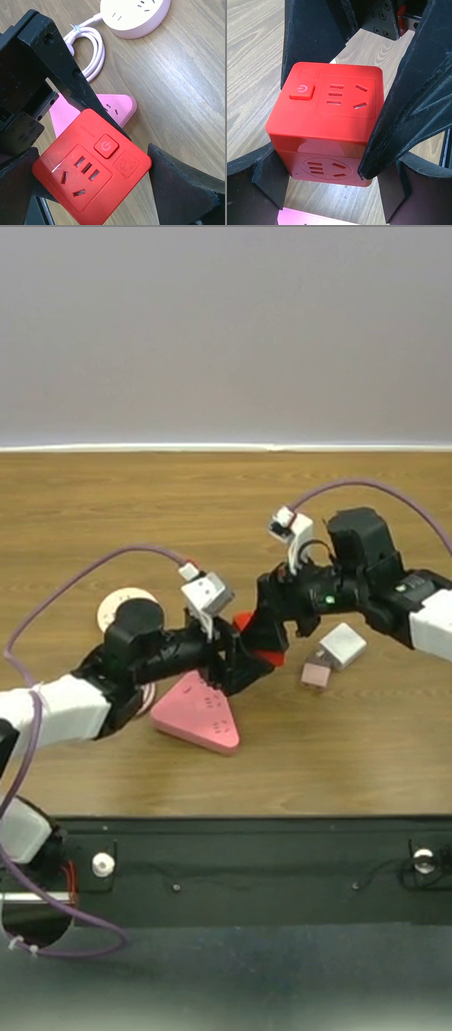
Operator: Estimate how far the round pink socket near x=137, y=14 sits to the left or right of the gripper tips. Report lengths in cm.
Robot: 5.8 cm right
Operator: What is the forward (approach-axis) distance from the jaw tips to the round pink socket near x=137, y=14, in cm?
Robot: 21.0 cm
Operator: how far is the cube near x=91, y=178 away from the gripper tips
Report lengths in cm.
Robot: 2.6 cm
